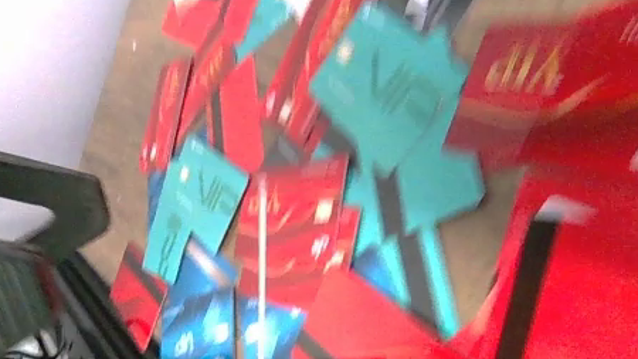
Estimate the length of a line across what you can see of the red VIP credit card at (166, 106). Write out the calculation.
Real span ≈ 9.2 cm
Endpoints: (153, 170), (177, 60)
Span in pixels = √((177 - 153)² + (170 - 60)²) = 113 px
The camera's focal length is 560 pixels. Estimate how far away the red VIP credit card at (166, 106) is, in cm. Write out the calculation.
Depth = focal length × real span / span in pixels = 560 × 9.2 / 113 = 45.6 cm
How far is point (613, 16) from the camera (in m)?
0.186
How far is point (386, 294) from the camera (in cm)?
23.9
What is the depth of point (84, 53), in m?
0.622
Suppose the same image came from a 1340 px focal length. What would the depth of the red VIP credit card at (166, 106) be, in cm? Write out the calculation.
Depth = focal length × real span / span in pixels = 1340 × 9.2 / 113 = 109.1 cm
